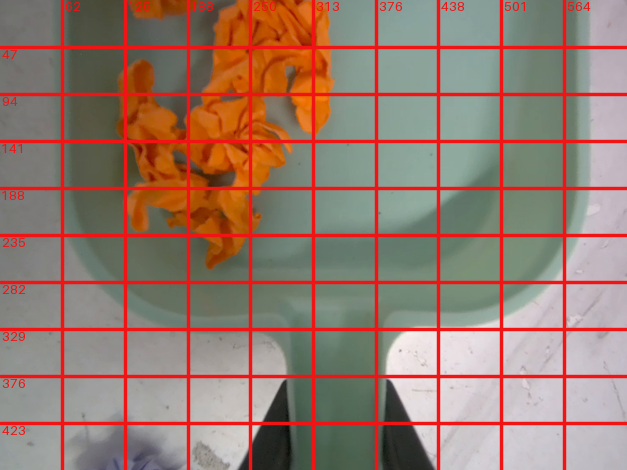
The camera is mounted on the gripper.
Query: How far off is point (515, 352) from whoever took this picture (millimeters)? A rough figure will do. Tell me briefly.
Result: Estimated at 123 mm.
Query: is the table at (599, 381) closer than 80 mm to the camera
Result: No.
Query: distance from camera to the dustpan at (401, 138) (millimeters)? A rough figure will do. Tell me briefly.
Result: Maybe 99 mm.
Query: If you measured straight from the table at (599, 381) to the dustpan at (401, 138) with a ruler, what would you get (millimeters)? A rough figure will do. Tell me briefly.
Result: I'd say 148 mm.
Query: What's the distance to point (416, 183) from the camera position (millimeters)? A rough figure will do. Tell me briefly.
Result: Its depth is about 100 mm.
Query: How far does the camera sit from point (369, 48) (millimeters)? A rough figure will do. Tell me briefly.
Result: 95 mm, roughly.
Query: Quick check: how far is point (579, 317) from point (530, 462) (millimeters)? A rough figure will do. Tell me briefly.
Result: It's about 75 mm.
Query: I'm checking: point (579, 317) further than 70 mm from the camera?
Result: Yes.
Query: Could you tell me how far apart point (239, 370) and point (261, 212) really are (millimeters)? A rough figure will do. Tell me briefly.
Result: Approximately 64 mm.
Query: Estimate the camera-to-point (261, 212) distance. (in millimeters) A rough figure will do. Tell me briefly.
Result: Around 103 mm.
